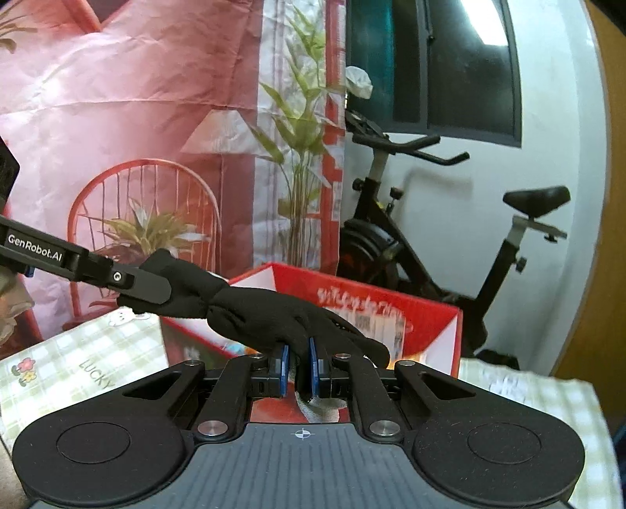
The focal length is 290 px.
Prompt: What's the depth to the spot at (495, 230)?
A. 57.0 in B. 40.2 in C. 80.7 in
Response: B.

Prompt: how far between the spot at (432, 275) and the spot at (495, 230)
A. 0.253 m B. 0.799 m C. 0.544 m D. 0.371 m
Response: D.

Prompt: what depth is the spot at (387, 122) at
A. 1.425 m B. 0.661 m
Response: A.

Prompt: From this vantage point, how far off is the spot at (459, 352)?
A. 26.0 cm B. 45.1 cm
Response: A.

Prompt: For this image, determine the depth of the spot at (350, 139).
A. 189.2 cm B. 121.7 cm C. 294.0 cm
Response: B.

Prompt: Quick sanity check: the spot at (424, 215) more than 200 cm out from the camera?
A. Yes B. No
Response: B.

